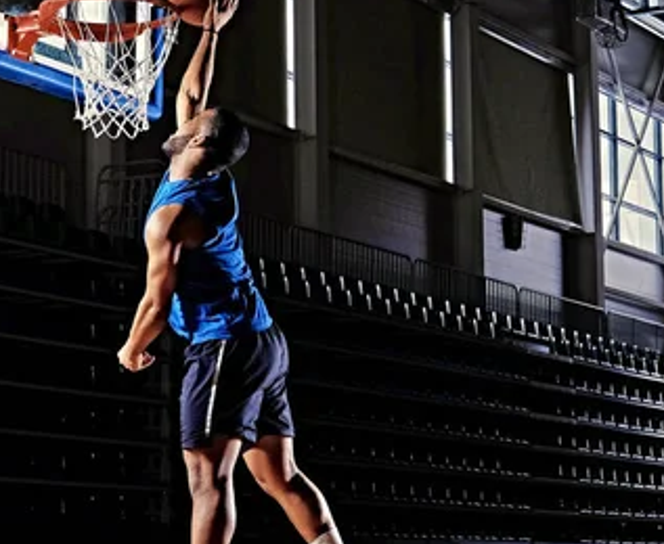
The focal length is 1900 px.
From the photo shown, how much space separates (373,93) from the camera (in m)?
21.2

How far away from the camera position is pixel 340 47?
20609 mm

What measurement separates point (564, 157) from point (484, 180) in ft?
7.93

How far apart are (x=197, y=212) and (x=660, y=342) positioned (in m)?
22.8

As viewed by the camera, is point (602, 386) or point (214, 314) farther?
point (602, 386)

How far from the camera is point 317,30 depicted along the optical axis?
1971 cm

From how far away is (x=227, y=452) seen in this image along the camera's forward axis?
19.2ft

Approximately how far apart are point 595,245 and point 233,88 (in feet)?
27.9

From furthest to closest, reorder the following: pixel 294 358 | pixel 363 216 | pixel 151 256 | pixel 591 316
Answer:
pixel 591 316 > pixel 363 216 > pixel 294 358 > pixel 151 256

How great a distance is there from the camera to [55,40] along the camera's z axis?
1053 centimetres

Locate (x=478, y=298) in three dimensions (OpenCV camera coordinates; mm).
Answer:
(1697, 303, 22017)

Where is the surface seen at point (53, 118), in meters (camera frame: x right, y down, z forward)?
(-2.40, -1.33, 16.27)

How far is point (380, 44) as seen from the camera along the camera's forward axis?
2140 centimetres

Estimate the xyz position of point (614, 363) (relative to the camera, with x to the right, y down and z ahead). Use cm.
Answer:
(352, 113, 2372)

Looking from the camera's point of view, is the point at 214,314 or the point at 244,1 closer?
the point at 214,314

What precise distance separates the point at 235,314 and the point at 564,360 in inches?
651

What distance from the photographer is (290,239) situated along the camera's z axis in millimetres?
18743

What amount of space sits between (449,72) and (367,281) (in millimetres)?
4267

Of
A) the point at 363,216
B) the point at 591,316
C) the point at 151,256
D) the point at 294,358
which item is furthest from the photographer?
the point at 591,316

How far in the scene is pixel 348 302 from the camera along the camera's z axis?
18314 mm

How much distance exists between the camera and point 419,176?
2173cm

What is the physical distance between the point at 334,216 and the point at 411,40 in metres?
2.90

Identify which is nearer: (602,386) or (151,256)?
(151,256)
